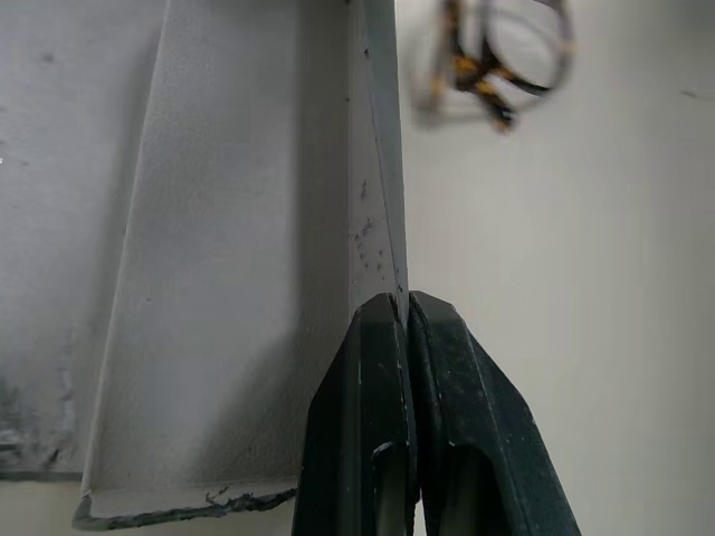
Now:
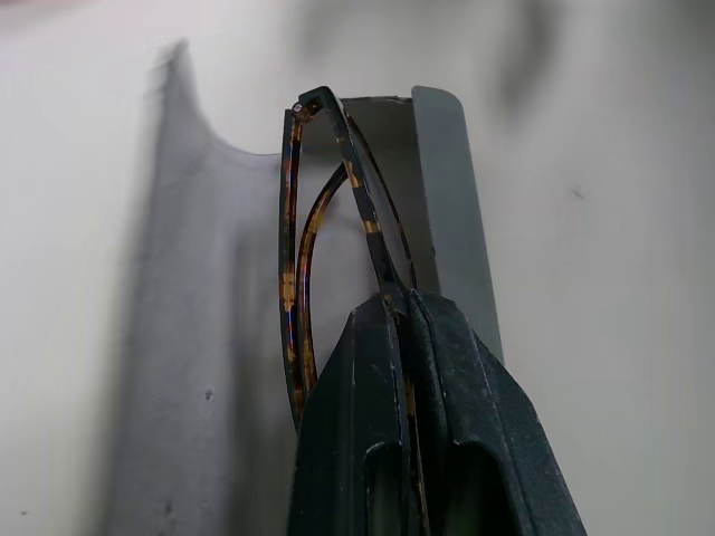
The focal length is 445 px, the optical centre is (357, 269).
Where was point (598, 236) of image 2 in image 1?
[539, 127]
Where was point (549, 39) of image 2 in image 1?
out of view
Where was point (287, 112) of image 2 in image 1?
out of view
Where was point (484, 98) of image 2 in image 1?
out of view
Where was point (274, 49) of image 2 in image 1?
out of view
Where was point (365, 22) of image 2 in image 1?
out of view
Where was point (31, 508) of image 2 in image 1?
out of view
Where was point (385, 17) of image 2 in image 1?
out of view
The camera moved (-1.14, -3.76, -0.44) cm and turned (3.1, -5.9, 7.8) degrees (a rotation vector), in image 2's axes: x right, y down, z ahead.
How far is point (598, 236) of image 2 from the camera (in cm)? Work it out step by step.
Same point in image 1: (539, 127)
Lens distortion: small
With the camera's turn undone = (539, 127) rotated by (-3.1, 5.9, -7.8) degrees = (571, 120)
Disparity in y = 120 − 236 = -116 px
Pixels from centre = 120 − 269 = -149 px
Depth = (focal length × move down − pixels from centre × move ahead) ÷ disparity = (445 × (-3.76) − (-149) × (-0.44)) ÷ (-116) = (-1673.2 − 65.56) ÷ (-116) = -1738.76 ÷ (-116) = 15.0 cm
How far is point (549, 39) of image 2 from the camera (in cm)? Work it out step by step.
Same point in image 1: out of view, so can't triangulate
Depth by eye ≈ 18.0 cm
